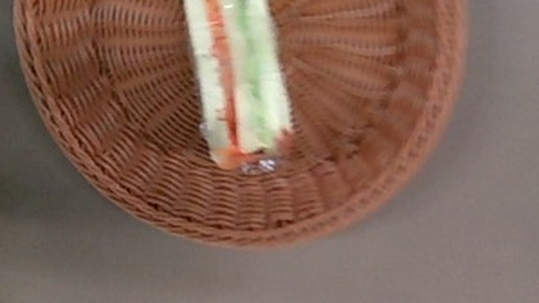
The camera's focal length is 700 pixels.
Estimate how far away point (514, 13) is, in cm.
49.5
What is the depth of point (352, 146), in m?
0.517
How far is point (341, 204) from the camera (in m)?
0.500
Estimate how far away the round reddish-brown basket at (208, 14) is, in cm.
45.2
